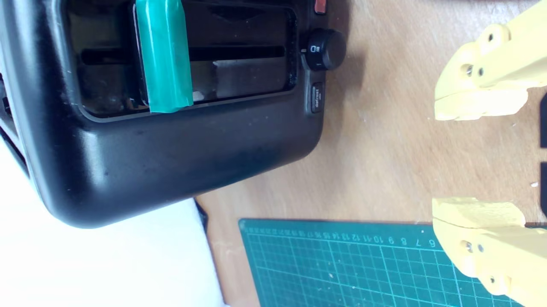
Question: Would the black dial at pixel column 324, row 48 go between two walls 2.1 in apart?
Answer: Yep.

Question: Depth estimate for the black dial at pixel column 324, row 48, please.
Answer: I'd say 0.268 m.

